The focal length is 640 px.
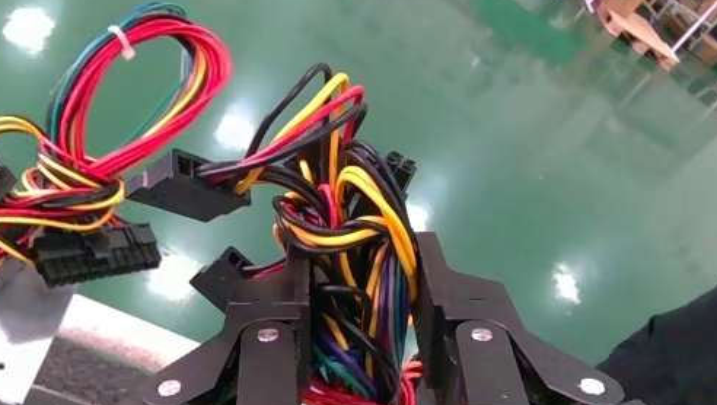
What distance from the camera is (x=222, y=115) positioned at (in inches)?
81.74

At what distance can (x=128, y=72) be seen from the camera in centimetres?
201.8

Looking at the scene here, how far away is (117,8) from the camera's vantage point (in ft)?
7.089

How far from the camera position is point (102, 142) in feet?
5.772
